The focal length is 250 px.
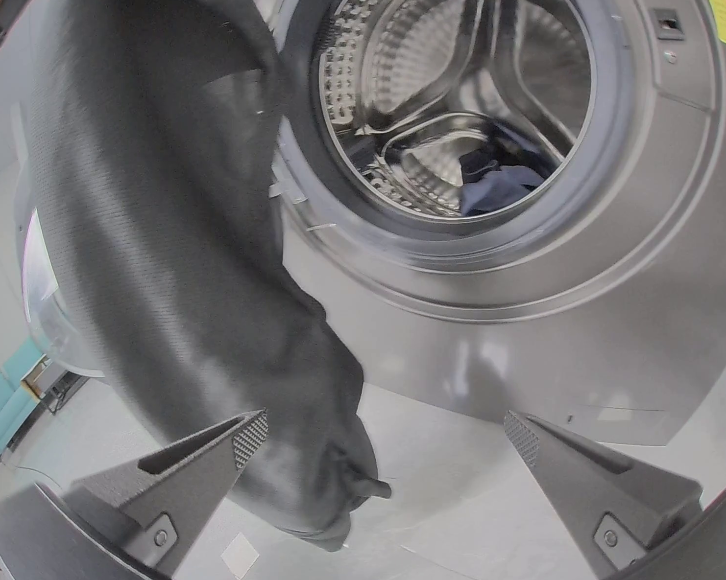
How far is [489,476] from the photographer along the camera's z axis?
0.952ft

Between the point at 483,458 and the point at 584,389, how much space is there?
191mm

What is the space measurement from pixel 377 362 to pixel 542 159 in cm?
45.0

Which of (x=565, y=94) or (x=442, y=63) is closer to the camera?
(x=565, y=94)

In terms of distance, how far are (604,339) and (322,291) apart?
0.361 m

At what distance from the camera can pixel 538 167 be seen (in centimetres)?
34.7

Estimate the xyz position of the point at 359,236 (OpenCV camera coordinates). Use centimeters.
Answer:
(-0.4, -6.1, 28.5)

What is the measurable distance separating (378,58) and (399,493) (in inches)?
30.48

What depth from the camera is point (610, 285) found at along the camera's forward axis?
0.145 metres

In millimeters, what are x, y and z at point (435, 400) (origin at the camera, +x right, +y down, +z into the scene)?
(119, 186, 397)

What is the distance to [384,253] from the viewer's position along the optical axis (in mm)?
275

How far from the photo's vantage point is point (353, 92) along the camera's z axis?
1.426 ft

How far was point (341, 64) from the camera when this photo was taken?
375 millimetres

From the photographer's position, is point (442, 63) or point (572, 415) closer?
point (572, 415)

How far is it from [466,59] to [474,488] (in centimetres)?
65.6

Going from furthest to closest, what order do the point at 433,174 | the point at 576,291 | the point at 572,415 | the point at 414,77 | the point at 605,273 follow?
1. the point at 433,174
2. the point at 414,77
3. the point at 572,415
4. the point at 576,291
5. the point at 605,273

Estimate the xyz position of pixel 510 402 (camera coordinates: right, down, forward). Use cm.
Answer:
(19.5, 15.3, 29.2)

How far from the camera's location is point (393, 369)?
41.3 centimetres

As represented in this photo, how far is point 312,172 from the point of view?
0.274 metres

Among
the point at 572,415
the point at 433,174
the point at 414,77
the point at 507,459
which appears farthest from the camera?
the point at 433,174

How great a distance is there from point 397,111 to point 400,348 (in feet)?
1.474

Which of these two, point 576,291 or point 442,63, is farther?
point 442,63

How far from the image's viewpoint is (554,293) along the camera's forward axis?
7.21 inches
